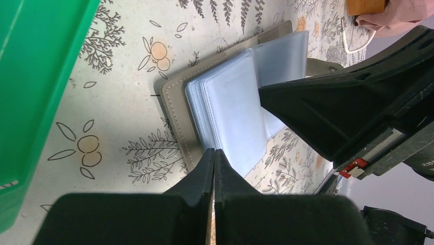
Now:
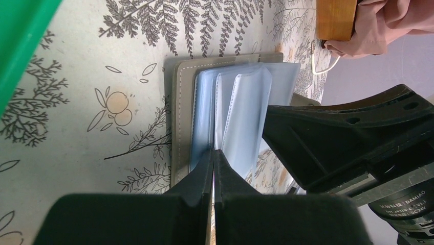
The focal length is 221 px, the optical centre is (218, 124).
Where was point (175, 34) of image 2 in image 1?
[201, 0]
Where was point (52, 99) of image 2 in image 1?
[115, 41]
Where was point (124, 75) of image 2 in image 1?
[162, 29]
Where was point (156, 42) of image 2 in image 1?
[186, 5]
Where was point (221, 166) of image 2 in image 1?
on the gripper
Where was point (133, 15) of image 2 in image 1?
out of view
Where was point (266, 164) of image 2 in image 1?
[299, 140]
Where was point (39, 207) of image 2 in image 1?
[108, 122]
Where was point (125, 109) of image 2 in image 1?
[166, 58]
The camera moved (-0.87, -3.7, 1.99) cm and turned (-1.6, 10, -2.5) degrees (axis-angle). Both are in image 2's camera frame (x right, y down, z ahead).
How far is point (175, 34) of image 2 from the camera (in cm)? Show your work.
In image 1: (201, 0)
Lens distortion: small
Corrected for the turn = (201, 0) rotated by (1.6, -10, 2.5) degrees = (167, -13)
Disparity in y = -13 - 34 = -47 px
Pixels from centre = -13 - 124 = -137 px
Depth = (focal length * move down - pixels from centre * move ahead) / disparity = (221 * (-3.7) - (-137) * 1.99) / (-47) = (-817.7 - (-272.63)) / (-47) = -545.07 / (-47) = 11.6 cm
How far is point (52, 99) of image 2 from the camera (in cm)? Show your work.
In image 1: (115, 41)
Lens distortion: small
Corrected for the turn = (115, 41) rotated by (1.6, -10, 2.5) degrees = (66, 19)
Disparity in y = 19 - 99 = -80 px
Pixels from centre = 19 - 124 = -105 px
Depth = (focal length * move down - pixels from centre * move ahead) / disparity = (221 * (-3.7) - (-105) * 1.99) / (-80) = (-817.7 - (-208.95)) / (-80) = -608.75 / (-80) = 7.6 cm
